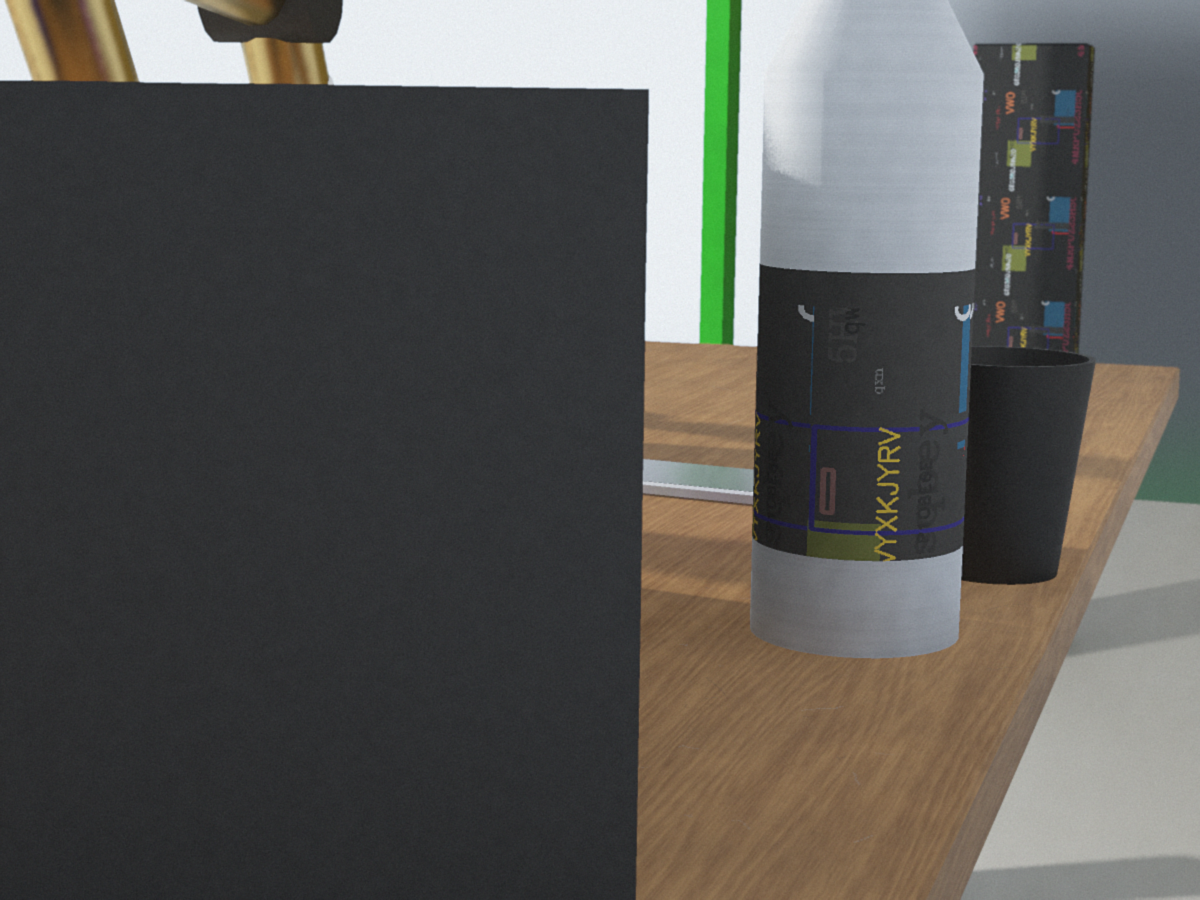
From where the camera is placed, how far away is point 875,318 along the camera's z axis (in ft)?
2.512

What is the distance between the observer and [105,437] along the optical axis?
0.513 metres

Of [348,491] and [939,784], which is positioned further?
[939,784]

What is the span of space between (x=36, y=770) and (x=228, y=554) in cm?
8.0

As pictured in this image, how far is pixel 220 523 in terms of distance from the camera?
518 millimetres

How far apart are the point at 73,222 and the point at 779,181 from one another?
348 mm

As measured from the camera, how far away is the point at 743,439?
52.52 inches

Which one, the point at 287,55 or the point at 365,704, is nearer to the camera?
the point at 365,704

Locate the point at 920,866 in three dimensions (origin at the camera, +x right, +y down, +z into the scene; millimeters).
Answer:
(93, 121, 567)

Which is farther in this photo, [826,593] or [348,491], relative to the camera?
[826,593]

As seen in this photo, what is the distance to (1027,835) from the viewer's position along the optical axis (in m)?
2.700

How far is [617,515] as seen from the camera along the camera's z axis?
520 millimetres

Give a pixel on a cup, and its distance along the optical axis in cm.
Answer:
[1021, 460], 90.1 cm

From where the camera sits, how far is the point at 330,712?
0.527 metres

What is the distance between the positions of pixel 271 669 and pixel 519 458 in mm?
88

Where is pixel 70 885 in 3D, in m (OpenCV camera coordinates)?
(-0.144, 0.119, 0.533)

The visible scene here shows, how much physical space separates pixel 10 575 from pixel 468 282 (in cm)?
14.5

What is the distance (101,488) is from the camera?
0.516 meters
